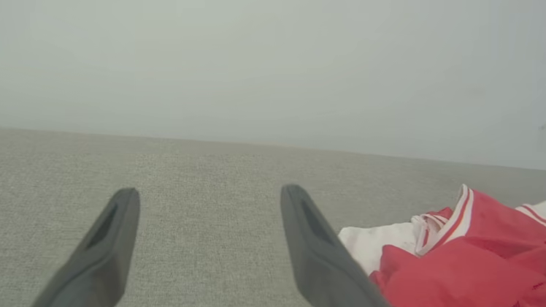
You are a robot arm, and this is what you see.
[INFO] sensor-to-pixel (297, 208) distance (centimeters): 9.3
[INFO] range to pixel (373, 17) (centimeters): 61.1
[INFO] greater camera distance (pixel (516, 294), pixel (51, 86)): pixel (51, 86)
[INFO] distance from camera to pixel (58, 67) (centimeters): 54.1
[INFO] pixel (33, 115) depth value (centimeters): 56.6
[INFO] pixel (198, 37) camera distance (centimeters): 56.7
